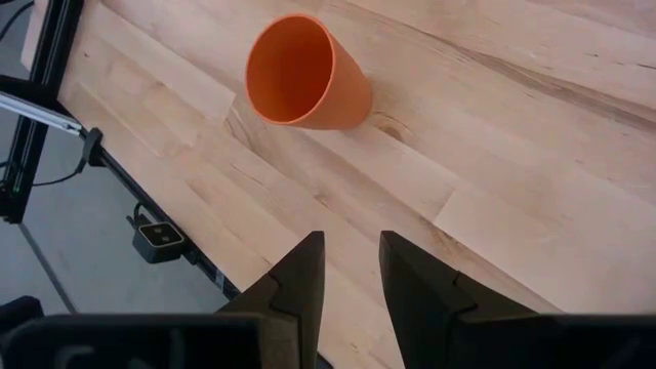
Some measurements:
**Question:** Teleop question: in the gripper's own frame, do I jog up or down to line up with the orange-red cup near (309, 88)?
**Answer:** up

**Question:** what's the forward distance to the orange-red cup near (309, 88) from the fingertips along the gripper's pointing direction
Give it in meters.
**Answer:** 0.231

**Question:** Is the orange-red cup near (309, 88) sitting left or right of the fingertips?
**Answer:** left

